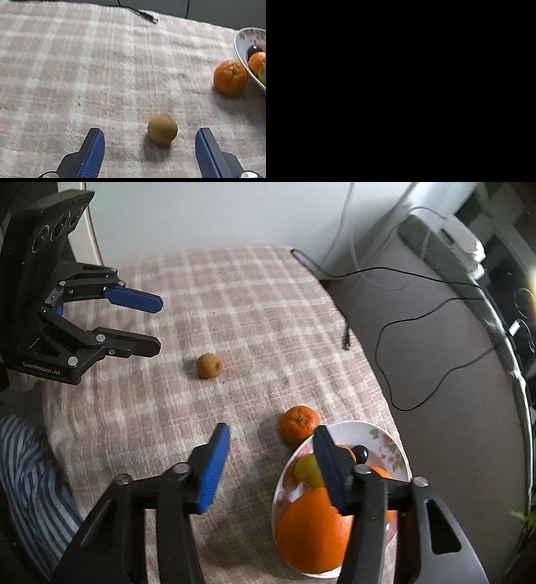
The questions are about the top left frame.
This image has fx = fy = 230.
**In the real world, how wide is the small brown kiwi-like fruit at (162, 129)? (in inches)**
Approx. 1.0 in.

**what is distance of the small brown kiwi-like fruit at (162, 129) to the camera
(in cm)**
Approx. 18.2 cm.

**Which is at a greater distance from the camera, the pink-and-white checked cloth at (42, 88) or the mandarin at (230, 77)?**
The mandarin.

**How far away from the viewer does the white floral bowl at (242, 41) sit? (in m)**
Approx. 0.308 m.

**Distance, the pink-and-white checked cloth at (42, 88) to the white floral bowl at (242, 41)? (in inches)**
Approx. 10.4 in.

